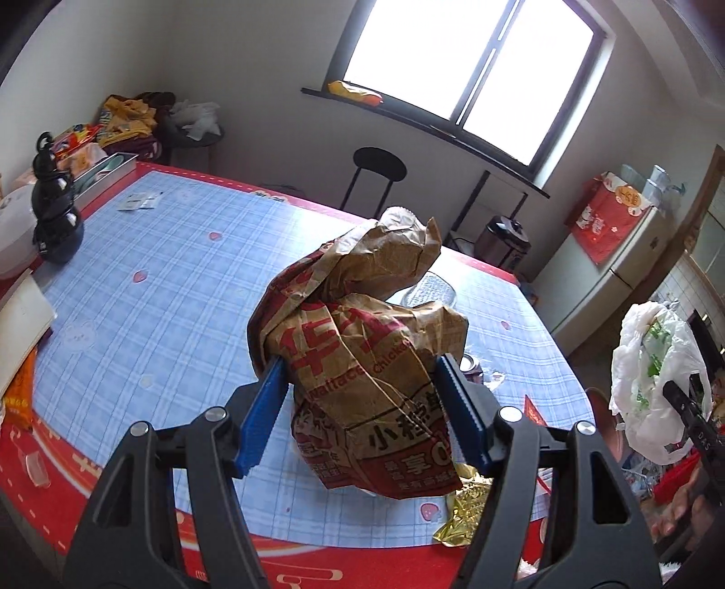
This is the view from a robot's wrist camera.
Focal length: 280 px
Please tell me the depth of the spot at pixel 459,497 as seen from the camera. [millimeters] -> about 254 millimeters
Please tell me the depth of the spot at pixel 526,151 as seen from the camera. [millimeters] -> about 1420 millimeters
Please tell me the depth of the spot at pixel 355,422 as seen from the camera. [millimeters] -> about 97 millimeters
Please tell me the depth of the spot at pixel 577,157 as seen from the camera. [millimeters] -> about 1249 millimeters
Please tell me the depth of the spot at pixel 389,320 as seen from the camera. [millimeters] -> about 113 millimeters
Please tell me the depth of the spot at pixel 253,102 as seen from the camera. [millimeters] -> about 989 millimeters
